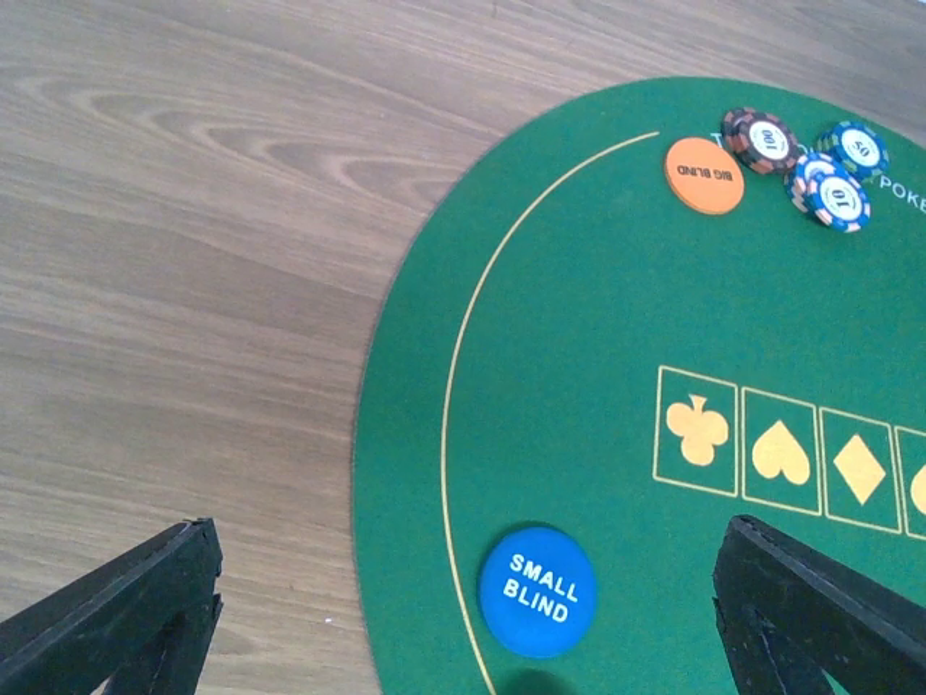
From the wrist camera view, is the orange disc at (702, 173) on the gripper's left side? nope
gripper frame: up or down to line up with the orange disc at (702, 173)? up
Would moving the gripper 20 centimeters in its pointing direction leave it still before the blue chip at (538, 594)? nope
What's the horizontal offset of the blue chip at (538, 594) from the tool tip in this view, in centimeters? right by 3.0
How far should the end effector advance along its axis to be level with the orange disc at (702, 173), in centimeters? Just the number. 25.9
